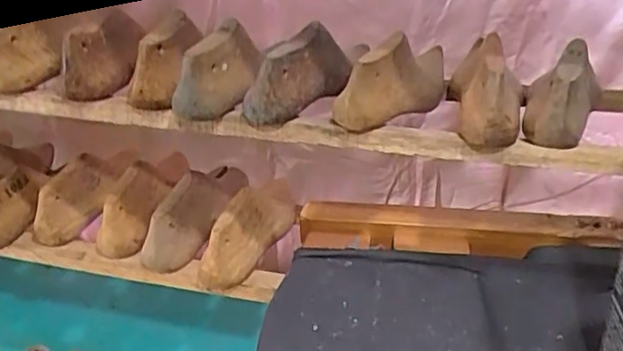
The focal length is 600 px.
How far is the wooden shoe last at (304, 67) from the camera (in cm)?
63.7
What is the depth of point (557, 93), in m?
0.519
